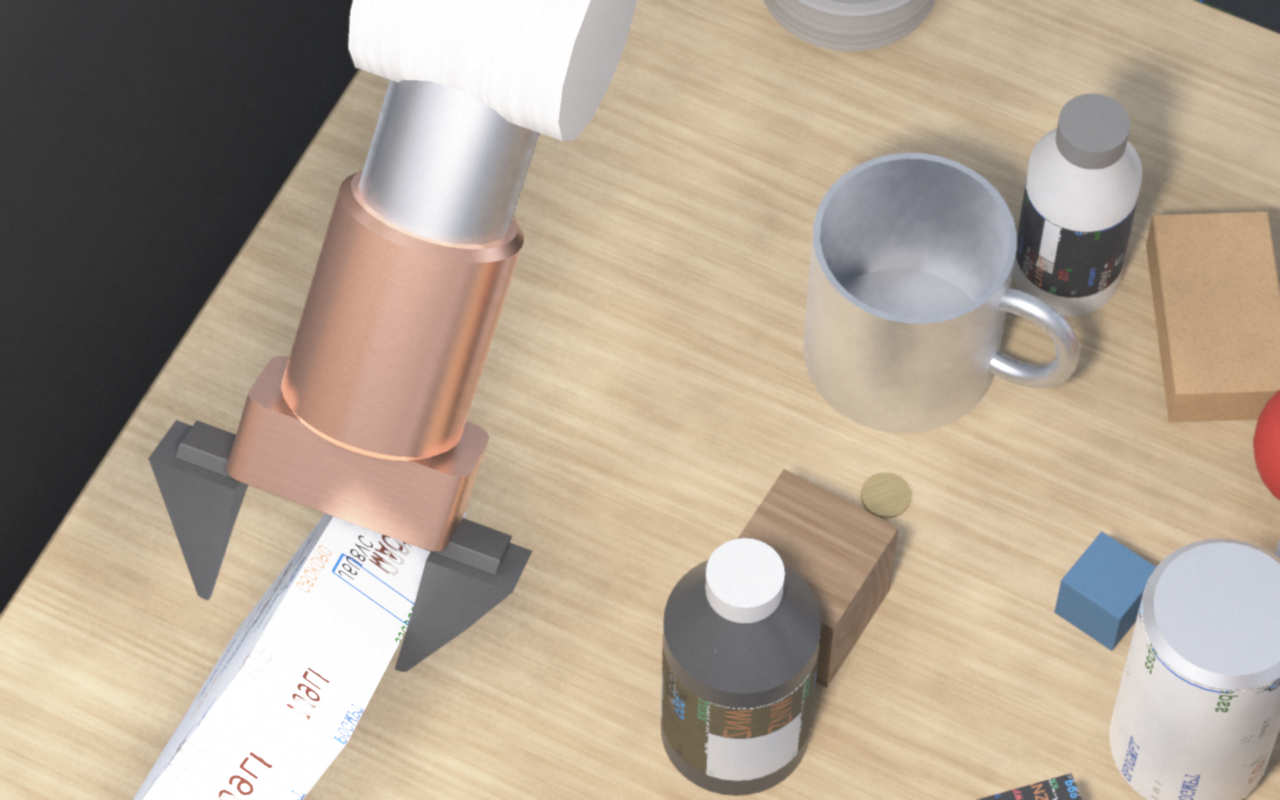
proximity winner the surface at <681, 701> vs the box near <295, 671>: the box near <295, 671>
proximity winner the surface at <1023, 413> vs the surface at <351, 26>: the surface at <351, 26>
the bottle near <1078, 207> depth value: 1.64 m
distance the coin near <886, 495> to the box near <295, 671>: 0.50 m
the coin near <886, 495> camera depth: 1.66 m
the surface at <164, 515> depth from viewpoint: 1.66 m
